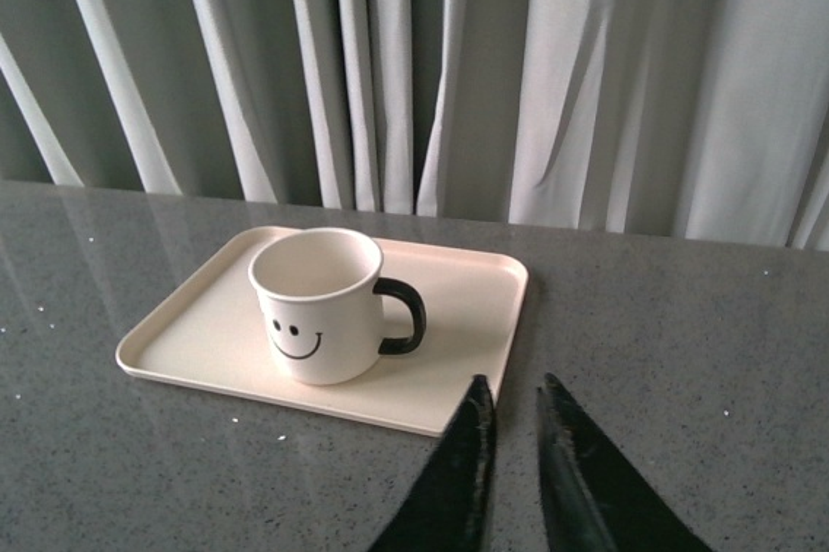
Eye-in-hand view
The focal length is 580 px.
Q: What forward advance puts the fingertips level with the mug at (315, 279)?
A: Approx. 32.2 cm
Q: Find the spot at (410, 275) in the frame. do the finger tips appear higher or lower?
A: Lower
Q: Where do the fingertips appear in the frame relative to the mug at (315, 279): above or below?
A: Below
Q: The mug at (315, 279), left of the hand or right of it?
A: Left
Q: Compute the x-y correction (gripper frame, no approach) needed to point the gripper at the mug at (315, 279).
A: 13.1 cm left, 17.8 cm down
